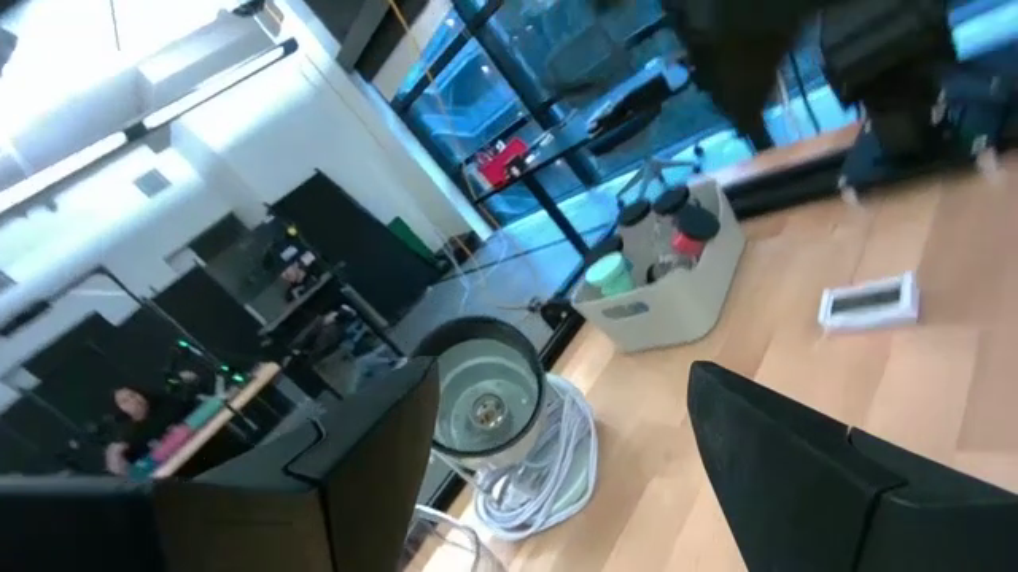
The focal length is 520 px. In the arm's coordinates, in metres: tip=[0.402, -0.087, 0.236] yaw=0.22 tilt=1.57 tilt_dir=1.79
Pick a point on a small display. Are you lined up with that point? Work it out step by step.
Small display: at (888, 296)
Spot straight below the gripper: below the image
Gap right in the image ~ 0.177 m
Gap up in the image ~ 0.261 m
Image right, in the arm's axes = (cos(yaw), sin(yaw)) = (cos(0.22), sin(0.22)) = (0.976, 0.218)
Image up, in the arm's axes = (-sin(yaw), cos(yaw)) = (-0.218, 0.976)
Move = gap right * image right + gap up * image up = 0.177 * (0.976, 0.218) + 0.261 * (-0.218, 0.976) = (0.116, 0.293) m
Goal = tip + move = (0.402, -0.087) + (0.116, 0.293) = (0.518, 0.206) m
Distance to move = sqrt(0.116**2 + 0.293**2) = 0.315 m
Lined up (within 0.02 m)? 0.315 >= 0.02, so no
